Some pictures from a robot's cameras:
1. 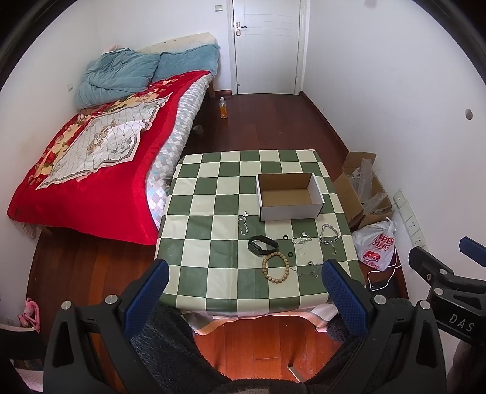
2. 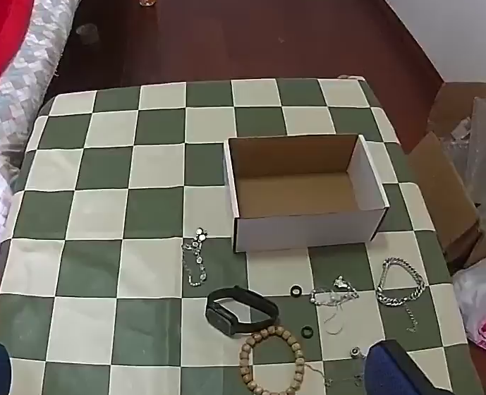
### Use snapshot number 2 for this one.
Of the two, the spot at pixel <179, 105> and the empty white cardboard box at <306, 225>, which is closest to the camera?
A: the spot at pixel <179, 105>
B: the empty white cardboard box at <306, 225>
B: the empty white cardboard box at <306, 225>

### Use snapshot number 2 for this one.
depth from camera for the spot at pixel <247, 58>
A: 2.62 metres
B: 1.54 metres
B: 1.54 metres

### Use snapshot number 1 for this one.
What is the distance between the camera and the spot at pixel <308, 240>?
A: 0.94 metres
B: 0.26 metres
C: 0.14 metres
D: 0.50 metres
D: 0.50 metres

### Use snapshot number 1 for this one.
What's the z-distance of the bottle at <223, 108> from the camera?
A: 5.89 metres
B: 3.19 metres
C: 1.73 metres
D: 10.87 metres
C: 1.73 metres

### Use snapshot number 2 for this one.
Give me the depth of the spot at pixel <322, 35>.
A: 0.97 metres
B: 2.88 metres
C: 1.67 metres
C: 1.67 metres

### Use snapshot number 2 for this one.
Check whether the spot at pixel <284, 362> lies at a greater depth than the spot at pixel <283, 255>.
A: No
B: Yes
A: No

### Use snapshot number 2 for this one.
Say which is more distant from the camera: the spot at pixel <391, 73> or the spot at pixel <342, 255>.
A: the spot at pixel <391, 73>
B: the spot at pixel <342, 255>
A: the spot at pixel <391, 73>

